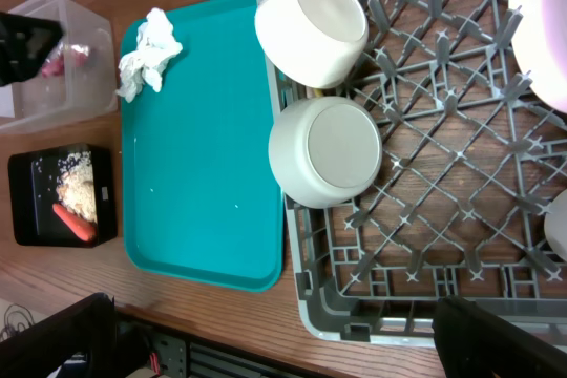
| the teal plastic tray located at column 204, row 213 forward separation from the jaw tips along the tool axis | 38.8 cm |
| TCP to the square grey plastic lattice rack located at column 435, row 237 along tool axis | 24.7 cm |
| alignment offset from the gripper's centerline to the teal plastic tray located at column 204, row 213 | 11.0 cm left, 18.3 cm down |
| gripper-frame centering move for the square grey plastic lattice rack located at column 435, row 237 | 17.6 cm right, 13.5 cm down |
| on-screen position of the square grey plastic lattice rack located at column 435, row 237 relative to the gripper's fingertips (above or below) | above |
